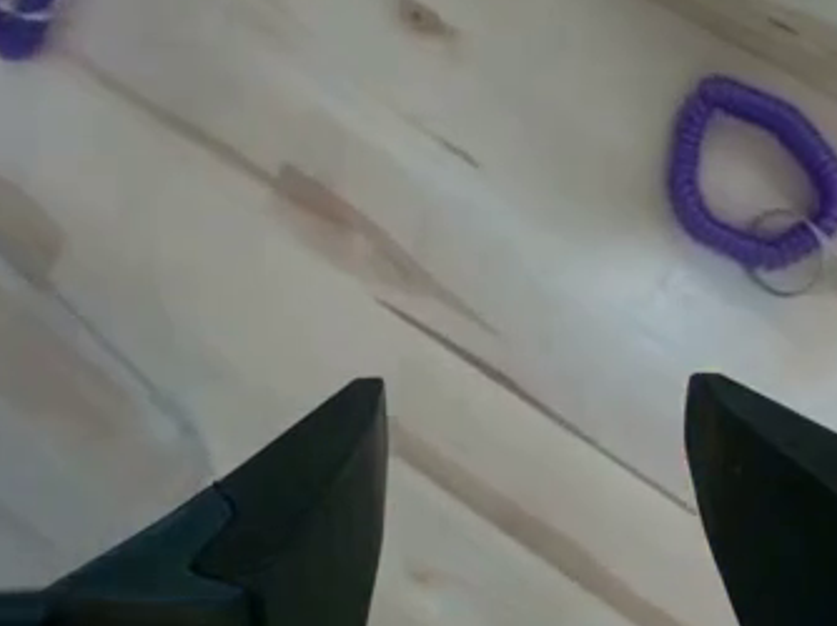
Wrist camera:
1. Which way and how far, horizontally and vertically, to line the fingers up with the purple keychain at column 13, row 23?
0.173 m to the left, 0.041 m up
2. How far ahead, along the approach direction, is the purple keychain at column 13, row 23 from the gripper fingers?
0.203 m
